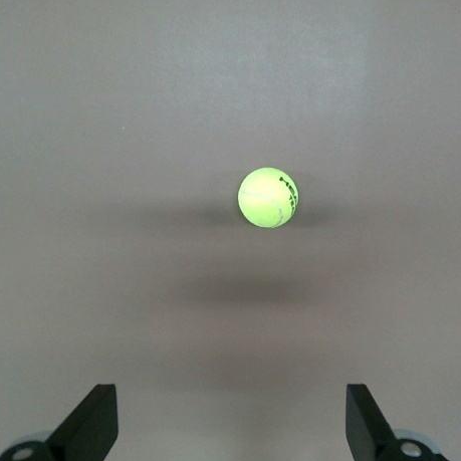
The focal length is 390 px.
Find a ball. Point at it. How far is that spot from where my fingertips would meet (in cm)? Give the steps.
Where the fingertips would meet: at (232, 390), depth ~ 16.4 cm
Ball: at (268, 197), depth ~ 40.6 cm
Forward = object depth - fingertip depth = 40.6 - 16.4 = 24.2 cm
Right of the fingertips ~ 2.2 cm
Down from the fingertips ~ -11.0 cm
Total distance = sqrt(forward**2 + right**2 + down**2) = sqrt(24.2**2 + 2.2**2 + (-11.0)**2) = 26.7 cm
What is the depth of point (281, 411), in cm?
53.9
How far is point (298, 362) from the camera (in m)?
0.518
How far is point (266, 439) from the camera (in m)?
0.551
